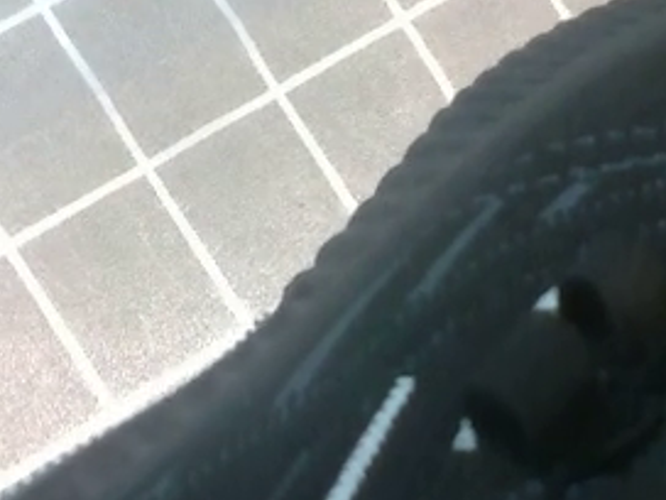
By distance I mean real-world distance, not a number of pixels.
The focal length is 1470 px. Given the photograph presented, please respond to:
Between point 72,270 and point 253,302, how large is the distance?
45mm

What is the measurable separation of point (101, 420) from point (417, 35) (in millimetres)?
129

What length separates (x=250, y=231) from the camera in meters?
0.37

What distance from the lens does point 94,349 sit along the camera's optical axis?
1.185 ft

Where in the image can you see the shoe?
[608,226]

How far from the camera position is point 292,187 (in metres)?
0.38

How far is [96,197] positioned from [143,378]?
0.153 feet

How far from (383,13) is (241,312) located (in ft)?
0.29

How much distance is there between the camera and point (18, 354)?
0.36 metres

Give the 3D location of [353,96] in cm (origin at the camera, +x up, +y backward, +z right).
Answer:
(4.0, -38.5, 0.5)

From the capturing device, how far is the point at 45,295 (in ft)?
1.19

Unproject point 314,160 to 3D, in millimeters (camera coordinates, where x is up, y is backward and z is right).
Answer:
(23, -380, -5)

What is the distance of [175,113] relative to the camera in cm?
37.7

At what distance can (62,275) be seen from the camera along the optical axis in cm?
36.4

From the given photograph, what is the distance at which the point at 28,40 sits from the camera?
376 millimetres
